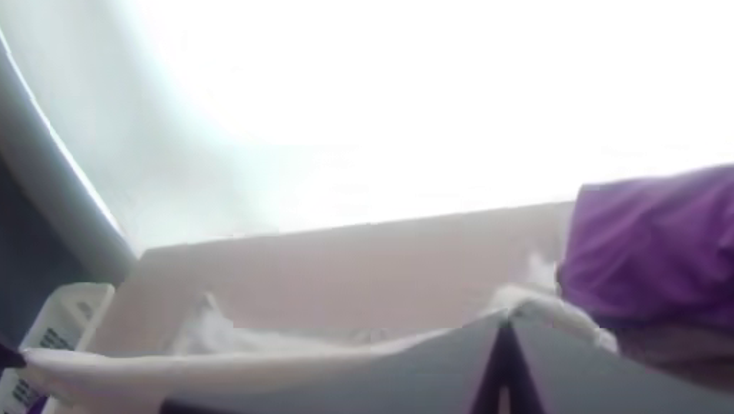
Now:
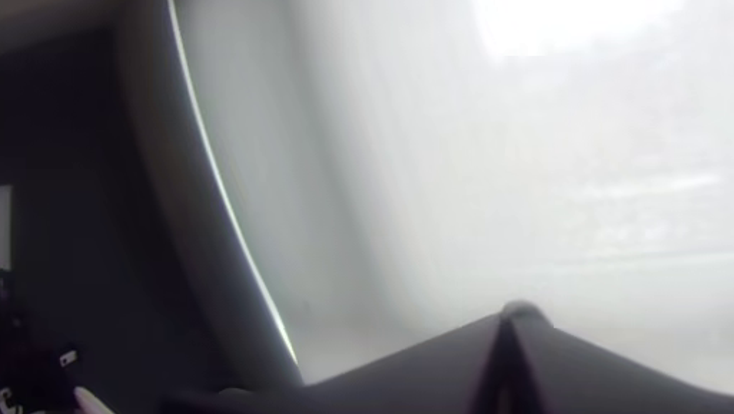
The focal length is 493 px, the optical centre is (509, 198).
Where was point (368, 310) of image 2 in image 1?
[158, 150]
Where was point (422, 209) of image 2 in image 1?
[180, 4]
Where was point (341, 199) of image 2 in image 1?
[106, 25]
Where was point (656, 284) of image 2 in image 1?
[459, 32]
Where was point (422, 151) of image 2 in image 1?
out of view
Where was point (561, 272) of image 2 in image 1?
[339, 39]
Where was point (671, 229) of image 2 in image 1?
out of view
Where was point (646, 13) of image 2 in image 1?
out of view
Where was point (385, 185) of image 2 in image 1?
out of view
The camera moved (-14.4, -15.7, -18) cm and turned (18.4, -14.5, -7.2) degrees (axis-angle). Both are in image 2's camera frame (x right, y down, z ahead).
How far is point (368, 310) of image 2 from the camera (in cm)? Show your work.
Same point in image 1: (158, 150)
Lens distortion: too large to triangulate
Depth by eye ≈ 114.8 cm
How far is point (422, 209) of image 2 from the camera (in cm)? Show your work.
Same point in image 1: (180, 4)
Lens distortion: too large to triangulate
Depth by eye ≈ 96.8 cm
